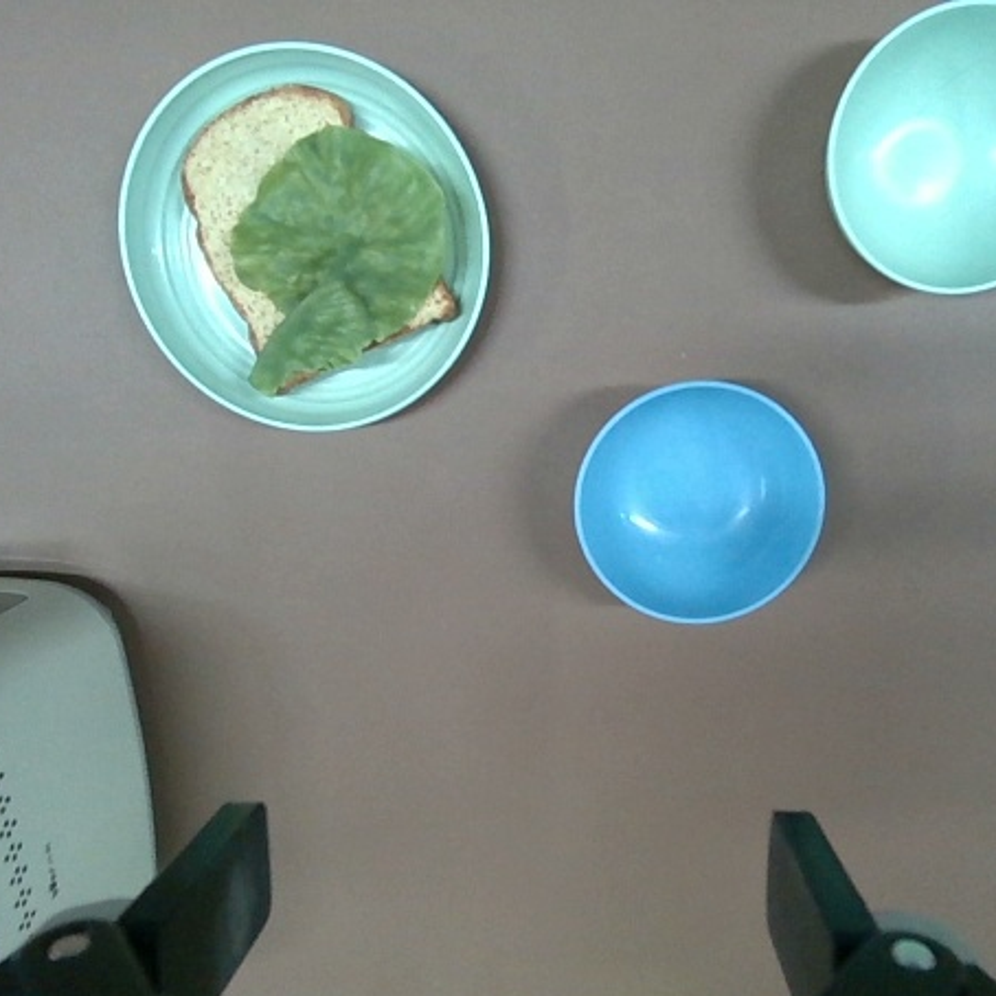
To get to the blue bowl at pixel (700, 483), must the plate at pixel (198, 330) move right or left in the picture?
right
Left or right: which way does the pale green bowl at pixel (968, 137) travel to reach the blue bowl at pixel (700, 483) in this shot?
left
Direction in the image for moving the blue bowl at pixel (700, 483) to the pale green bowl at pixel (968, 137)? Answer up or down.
up
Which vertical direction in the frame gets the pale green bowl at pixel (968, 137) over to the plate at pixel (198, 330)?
down
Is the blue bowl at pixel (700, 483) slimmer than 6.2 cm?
no
